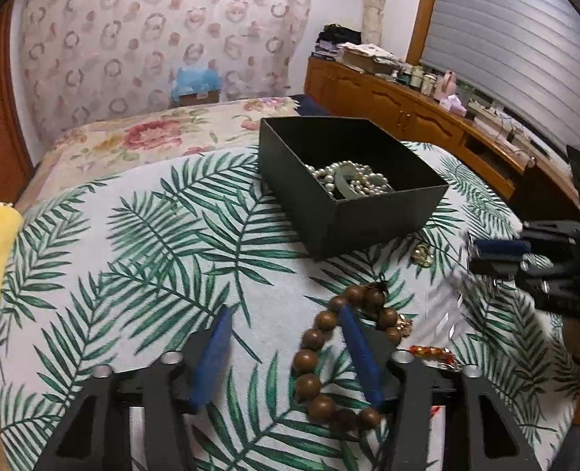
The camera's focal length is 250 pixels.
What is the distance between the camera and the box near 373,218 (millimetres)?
The depth is 164 mm.
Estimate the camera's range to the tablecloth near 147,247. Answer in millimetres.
Roughly 164 mm from the viewpoint.
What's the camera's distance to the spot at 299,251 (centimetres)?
The depth is 18.2 cm.
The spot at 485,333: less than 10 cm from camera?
no
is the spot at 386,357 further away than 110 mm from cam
no
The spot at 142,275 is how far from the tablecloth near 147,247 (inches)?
1.0 in
